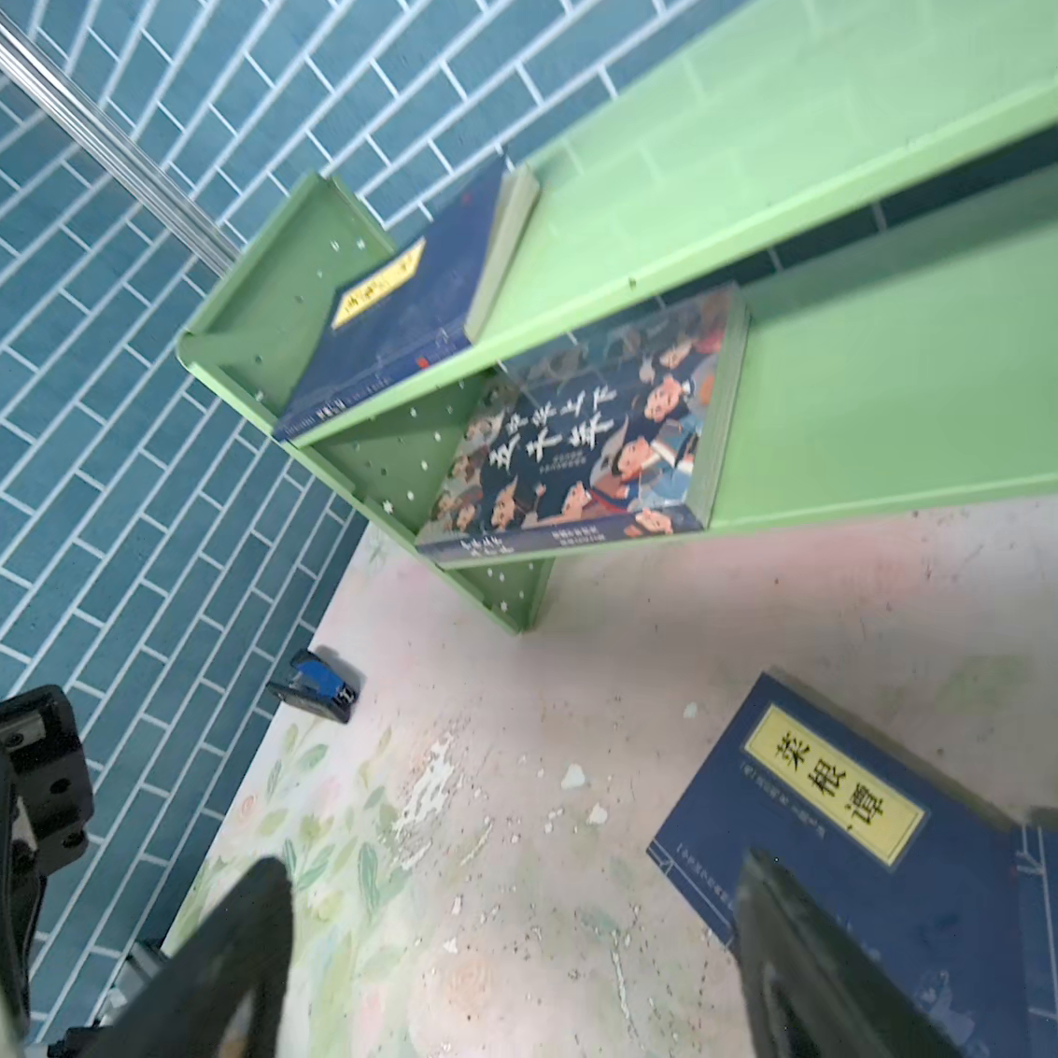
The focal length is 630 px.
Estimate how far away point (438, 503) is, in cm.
51.0
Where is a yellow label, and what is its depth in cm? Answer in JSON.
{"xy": [881, 818], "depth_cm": 32.4}
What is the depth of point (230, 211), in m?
0.821
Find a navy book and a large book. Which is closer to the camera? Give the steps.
Navy book: at (408, 313), depth ≈ 35.8 cm
Large book: at (589, 453), depth ≈ 41.5 cm
Comparison: 35.8 < 41.5
Answer: navy book
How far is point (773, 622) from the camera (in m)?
0.437
